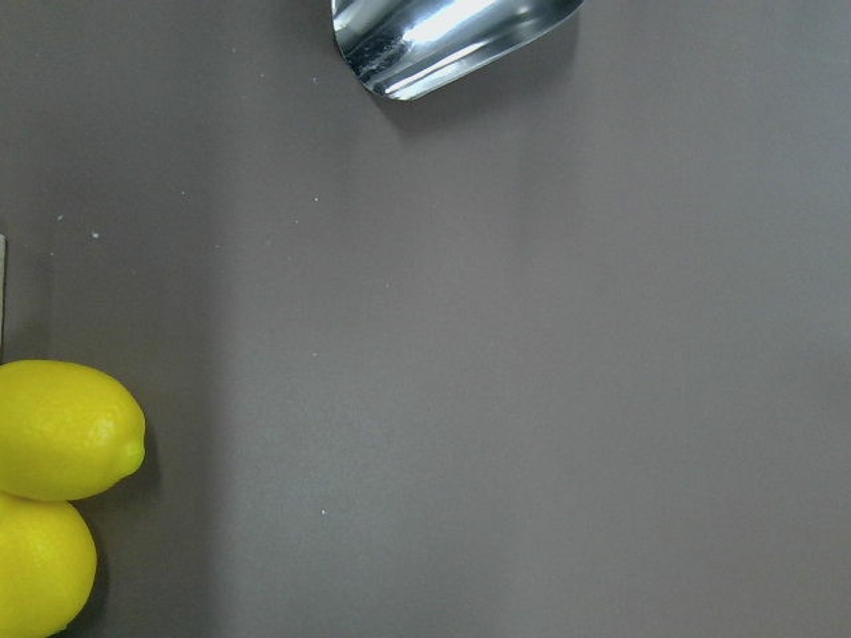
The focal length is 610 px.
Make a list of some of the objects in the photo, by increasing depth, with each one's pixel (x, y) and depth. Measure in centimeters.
- yellow lemon: [68, 431], 28.7 cm
- yellow lemon: [48, 560], 29.9 cm
- shiny metal scoop: [398, 49], 31.7 cm

